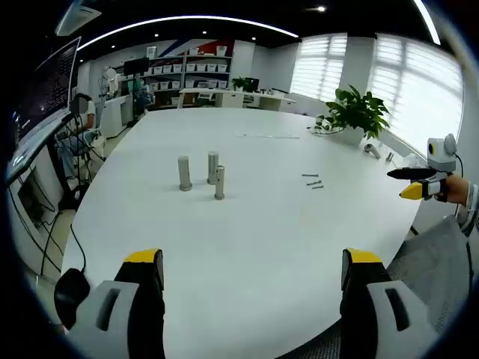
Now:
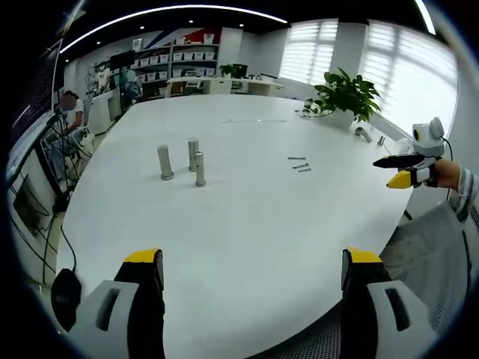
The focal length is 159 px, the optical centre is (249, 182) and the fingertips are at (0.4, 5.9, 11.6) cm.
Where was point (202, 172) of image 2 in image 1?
[222, 185]
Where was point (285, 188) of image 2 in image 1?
[299, 205]
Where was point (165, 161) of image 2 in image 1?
[185, 172]
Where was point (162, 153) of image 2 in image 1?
[182, 164]
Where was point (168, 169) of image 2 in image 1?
[187, 180]
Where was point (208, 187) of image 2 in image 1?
[226, 200]
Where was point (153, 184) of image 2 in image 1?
[169, 193]
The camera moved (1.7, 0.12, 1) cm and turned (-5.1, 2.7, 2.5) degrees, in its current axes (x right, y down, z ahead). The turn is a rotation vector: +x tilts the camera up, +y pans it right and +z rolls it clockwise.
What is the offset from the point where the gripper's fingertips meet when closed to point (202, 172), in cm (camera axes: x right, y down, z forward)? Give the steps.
Same point in image 1: (222, 185)
Lens distortion: too large to triangulate
Depth by eye ≈ 25.6 cm
Right of the camera ≈ -7.8 cm
Down from the camera ≈ -1.7 cm
Offset = (right, down, depth) − fingertips = (-7.8, -1.7, 25.6) − (0.4, 5.9, 11.6) = (-8.2, -7.6, 14.0) cm
Between the fingers? no
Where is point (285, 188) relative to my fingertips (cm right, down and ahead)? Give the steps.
Same point in image 1: (299, 205)
Lens distortion: small
Without the rotation = (299, 205) rotated by (5.1, -2.7, -2.5) degrees = (291, 189)
Parallax in x = 291 − 285 = 6 px, too small to triangulate
Depth by eye ≈ 29.6 cm
Right of the camera ≈ 6.9 cm
Down from the camera ≈ 1.2 cm
Offset = (right, down, depth) − fingertips = (6.9, 1.2, 29.6) − (0.4, 5.9, 11.6) = (6.5, -4.7, 18.0) cm
Between the fingers? no
